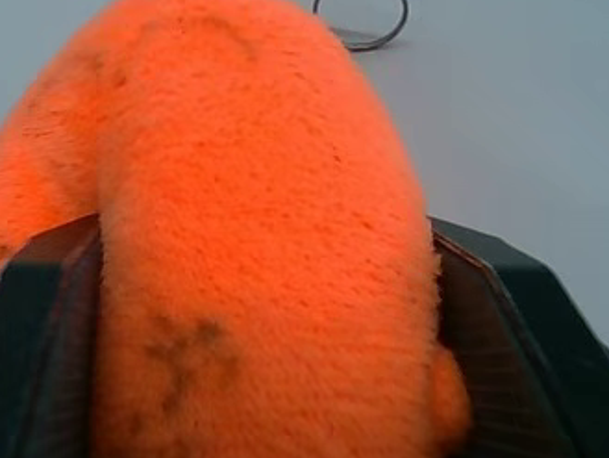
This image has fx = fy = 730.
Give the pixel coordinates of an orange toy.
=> x=245, y=264
